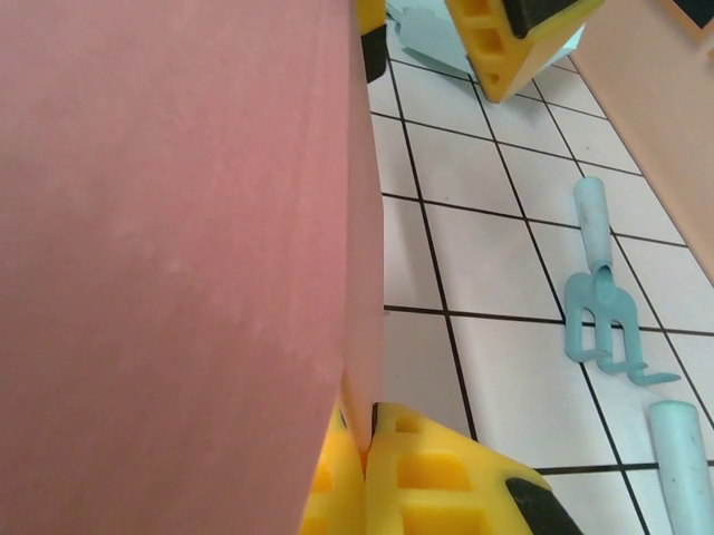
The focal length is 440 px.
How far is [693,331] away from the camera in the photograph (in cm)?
36.6

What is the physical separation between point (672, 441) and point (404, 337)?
6.75 inches

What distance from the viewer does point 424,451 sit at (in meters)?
0.071

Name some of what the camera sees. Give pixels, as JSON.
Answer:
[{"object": "paper box", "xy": [167, 223]}]

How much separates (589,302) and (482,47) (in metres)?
0.266

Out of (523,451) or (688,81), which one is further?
(688,81)

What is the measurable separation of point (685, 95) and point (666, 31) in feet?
0.314

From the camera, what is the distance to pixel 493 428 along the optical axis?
25.5 centimetres

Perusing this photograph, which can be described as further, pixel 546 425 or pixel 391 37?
pixel 391 37

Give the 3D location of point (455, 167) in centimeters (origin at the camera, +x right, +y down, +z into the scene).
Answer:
(8.7, -9.2, 38.6)

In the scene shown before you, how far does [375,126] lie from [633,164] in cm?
32.4

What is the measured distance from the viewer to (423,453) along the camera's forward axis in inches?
2.78

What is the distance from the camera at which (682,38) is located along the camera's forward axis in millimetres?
512

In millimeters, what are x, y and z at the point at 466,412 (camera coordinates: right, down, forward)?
(64, 82, 255)

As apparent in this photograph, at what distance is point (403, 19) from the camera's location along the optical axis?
45.4cm

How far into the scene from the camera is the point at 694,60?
495mm

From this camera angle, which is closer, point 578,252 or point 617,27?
point 578,252

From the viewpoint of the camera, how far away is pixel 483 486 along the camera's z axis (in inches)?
2.41
